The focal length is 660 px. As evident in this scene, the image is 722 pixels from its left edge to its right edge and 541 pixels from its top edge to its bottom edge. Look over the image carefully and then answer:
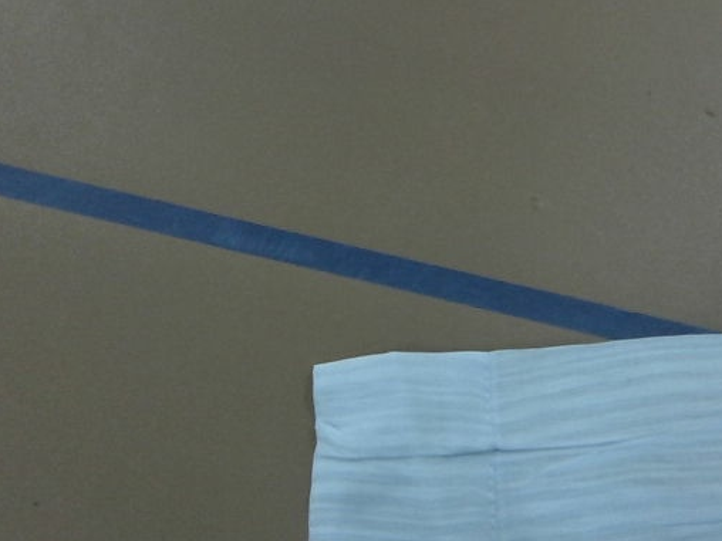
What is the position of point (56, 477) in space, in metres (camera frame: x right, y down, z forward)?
(-0.078, 0.053, 0.170)

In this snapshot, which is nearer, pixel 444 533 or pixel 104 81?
pixel 444 533

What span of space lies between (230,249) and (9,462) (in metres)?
0.079

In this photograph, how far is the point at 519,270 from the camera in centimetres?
19.3

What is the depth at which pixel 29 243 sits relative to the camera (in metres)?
0.191

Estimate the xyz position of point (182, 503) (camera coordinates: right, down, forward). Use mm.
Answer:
(-45, 59, 168)

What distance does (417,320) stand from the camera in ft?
0.614

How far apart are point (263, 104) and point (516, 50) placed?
0.283 feet

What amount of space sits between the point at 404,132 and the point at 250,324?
7.7cm

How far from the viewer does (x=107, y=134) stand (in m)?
0.204

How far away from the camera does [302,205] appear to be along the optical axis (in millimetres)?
198

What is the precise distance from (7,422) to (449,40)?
0.175 m

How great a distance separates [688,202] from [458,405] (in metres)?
0.099

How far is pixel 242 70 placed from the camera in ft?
0.702

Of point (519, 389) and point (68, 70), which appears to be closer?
point (519, 389)

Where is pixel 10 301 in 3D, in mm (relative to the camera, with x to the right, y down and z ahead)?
(-97, 9, 185)

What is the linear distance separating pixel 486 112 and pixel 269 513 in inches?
5.36

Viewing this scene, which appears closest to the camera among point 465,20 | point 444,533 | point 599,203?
point 444,533

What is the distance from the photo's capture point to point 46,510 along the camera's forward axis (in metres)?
0.167

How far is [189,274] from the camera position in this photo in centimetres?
19.0

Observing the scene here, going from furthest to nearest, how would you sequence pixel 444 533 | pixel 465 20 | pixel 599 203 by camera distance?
pixel 465 20 → pixel 599 203 → pixel 444 533

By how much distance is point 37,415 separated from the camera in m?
0.175
